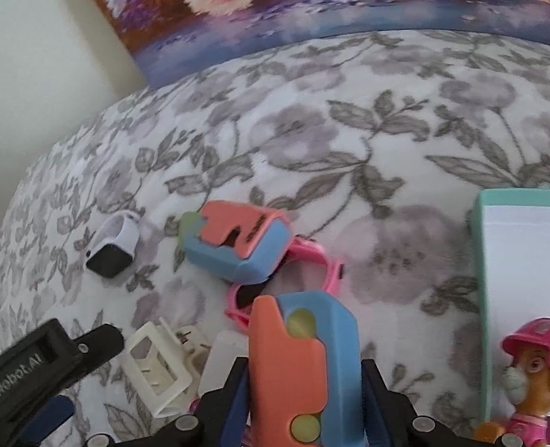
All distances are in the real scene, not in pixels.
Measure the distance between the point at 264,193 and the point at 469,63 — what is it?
8.92 inches

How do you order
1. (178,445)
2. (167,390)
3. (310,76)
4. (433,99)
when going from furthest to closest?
1. (310,76)
2. (433,99)
3. (167,390)
4. (178,445)

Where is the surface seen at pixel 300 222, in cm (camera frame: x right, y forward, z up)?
(1.6, 19.0, 0.1)

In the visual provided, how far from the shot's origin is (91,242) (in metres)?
0.244

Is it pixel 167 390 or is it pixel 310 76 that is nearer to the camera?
pixel 167 390

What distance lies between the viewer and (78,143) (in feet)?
1.442

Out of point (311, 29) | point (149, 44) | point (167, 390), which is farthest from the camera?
point (149, 44)

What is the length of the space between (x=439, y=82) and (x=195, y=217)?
22.4 cm

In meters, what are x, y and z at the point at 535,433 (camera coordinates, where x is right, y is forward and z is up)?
(0.097, 0.061, -0.072)

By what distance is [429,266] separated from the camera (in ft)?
0.485

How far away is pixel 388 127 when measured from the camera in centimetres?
20.3

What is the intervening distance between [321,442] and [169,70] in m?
0.434

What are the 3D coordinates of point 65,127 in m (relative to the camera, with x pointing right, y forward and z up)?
(-0.451, 0.527, 0.232)

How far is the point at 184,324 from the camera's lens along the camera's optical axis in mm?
188

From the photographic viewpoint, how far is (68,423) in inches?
7.38

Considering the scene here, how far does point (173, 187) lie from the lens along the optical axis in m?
0.256

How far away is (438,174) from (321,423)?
15.9 cm

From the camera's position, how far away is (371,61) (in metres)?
0.250

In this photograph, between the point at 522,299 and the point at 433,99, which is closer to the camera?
the point at 522,299

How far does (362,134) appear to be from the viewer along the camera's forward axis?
0.680 feet

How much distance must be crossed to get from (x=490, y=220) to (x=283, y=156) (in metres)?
0.146

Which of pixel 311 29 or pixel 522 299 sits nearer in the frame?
pixel 522 299
